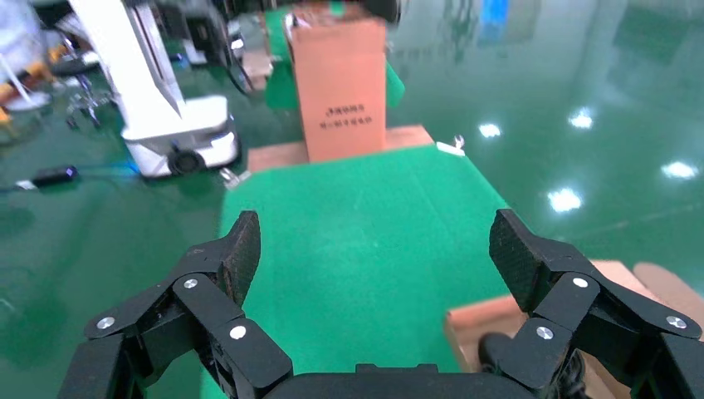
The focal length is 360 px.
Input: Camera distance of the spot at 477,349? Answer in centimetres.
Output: roughly 49.6 centimetres
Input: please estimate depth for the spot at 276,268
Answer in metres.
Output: roughly 0.633 metres
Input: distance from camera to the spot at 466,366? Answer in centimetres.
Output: roughly 47.1 centimetres
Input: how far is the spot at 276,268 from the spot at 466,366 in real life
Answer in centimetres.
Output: roughly 34.0 centimetres
